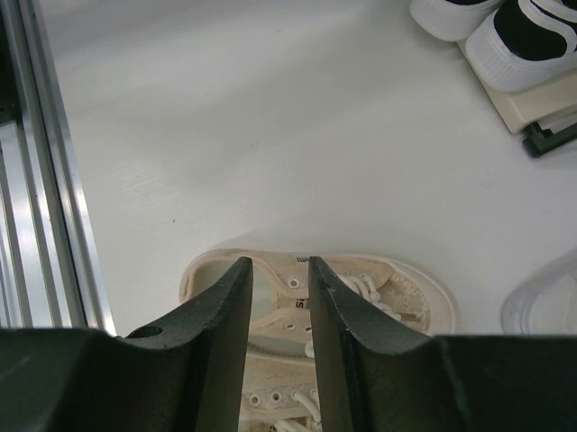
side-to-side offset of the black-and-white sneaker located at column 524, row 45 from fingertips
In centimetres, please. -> 20.7 centimetres right
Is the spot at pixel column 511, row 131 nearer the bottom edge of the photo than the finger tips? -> no
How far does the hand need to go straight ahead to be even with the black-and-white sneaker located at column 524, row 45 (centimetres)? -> about 22.7 centimetres
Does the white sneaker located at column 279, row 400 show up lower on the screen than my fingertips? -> yes
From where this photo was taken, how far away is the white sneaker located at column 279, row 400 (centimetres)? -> about 26.2 centimetres
